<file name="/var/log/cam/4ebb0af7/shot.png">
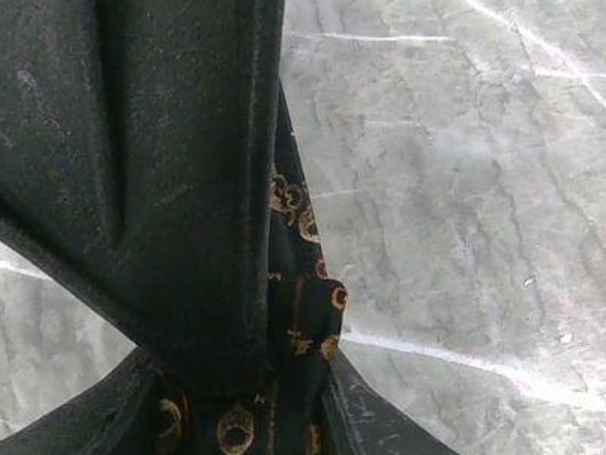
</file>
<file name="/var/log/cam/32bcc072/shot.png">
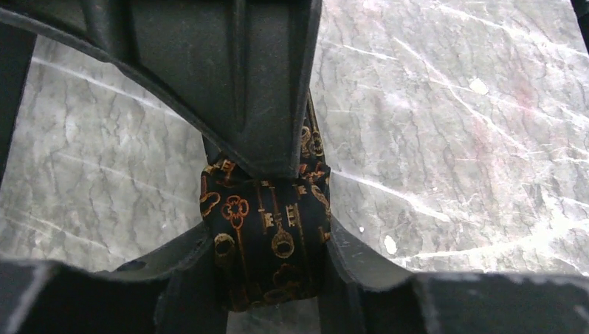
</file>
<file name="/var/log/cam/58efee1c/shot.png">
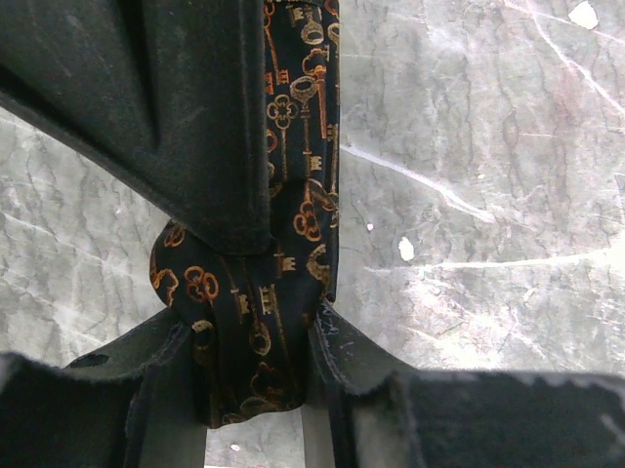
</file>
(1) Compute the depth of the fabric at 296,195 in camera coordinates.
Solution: 11.6 cm.
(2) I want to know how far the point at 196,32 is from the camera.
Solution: 7.0 cm.
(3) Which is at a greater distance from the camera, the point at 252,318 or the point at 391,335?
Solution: The point at 391,335.
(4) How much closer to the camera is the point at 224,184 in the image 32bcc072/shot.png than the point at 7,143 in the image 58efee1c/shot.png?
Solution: 3.8 cm.
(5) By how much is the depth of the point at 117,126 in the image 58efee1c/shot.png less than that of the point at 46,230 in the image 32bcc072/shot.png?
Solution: 6.7 cm.
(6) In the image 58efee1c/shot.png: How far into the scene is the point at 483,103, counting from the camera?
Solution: 15.9 cm.
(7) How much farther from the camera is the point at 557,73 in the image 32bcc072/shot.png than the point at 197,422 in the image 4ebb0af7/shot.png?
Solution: 7.3 cm.
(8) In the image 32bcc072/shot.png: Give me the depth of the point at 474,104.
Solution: 17.9 cm.
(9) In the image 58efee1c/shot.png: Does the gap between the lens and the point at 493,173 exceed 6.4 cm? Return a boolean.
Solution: True
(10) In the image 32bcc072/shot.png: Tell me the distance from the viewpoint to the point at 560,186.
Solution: 16.6 cm.
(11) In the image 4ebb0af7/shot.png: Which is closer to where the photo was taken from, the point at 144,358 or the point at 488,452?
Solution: The point at 144,358.
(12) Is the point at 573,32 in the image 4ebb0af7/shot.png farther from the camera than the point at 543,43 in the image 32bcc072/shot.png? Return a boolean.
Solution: False
